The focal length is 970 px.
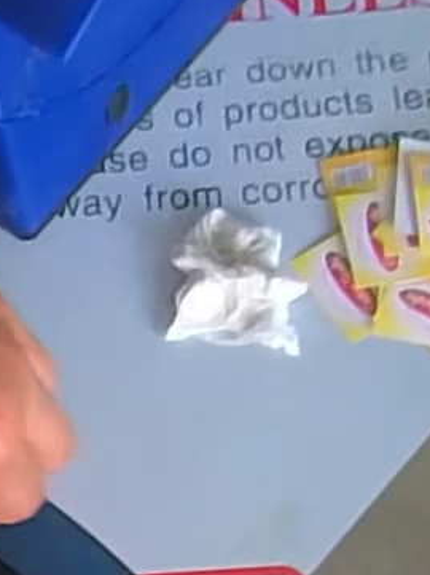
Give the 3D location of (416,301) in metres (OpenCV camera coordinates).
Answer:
(0.071, 0.006, 0.353)

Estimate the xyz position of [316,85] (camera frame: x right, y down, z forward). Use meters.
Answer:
(0.039, -0.078, 0.403)

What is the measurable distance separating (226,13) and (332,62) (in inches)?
1.81

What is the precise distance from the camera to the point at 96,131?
0.361 metres

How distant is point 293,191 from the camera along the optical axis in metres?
0.380

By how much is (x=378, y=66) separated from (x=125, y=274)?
0.134 metres

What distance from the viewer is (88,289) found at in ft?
1.184

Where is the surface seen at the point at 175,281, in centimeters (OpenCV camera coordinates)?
(-1.4, -0.2, 35.3)

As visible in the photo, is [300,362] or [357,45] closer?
[300,362]

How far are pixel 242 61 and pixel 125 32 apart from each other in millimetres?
73

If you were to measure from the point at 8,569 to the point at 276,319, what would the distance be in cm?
12.7

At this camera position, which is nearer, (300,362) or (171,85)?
(300,362)

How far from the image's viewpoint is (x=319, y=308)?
0.355 meters

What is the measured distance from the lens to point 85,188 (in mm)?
378

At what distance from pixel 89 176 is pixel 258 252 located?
0.237ft

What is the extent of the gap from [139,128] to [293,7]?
0.087 metres

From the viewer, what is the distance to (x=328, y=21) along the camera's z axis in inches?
16.51

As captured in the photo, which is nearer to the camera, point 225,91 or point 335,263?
point 335,263

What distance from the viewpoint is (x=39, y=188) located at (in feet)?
1.136

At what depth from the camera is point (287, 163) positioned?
0.385m

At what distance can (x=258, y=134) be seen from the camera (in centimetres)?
39.2
